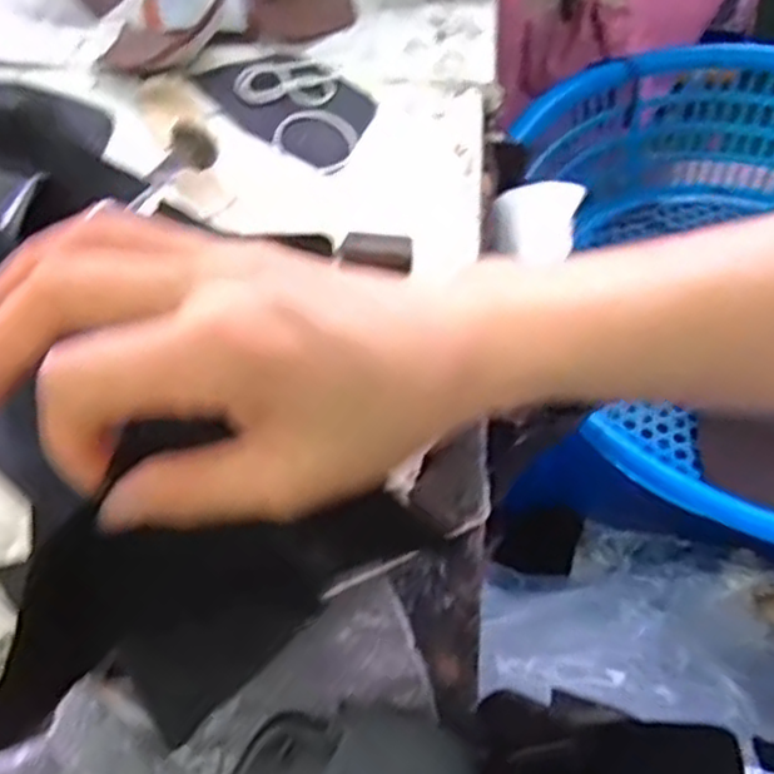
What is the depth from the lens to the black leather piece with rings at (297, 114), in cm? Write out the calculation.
Opposite edges: (193, 75), (346, 164)
True size across the line of sight ≈ 11.1 cm
Size in the image = √((346 - 193)² + (164 - 75)²) = 177 px
Focal length ≈ 860 px
Distance = focal length · true size / size in the image = 860 · 11.1 / 177 = 53.9 cm
